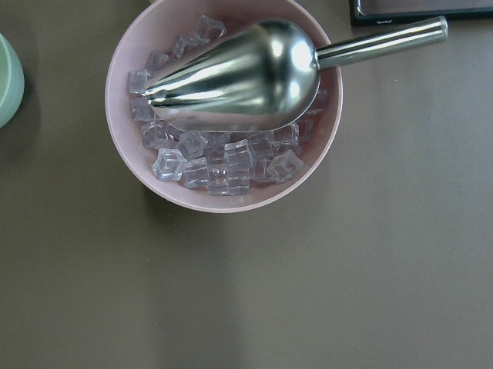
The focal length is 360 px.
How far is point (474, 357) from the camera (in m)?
0.374
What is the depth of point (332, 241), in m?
0.386
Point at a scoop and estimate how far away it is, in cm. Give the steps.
Location: (254, 82)
Opposite edges: (275, 19), (314, 95)
Apparent span = sqrt((314 - 275)^2 + (95 - 19)^2) = 85 px
True span: about 6.9 cm
Depth = focal length * true span / apparent span = 360 * 6.9 / 85 = 29.2 cm
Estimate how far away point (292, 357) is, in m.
0.380
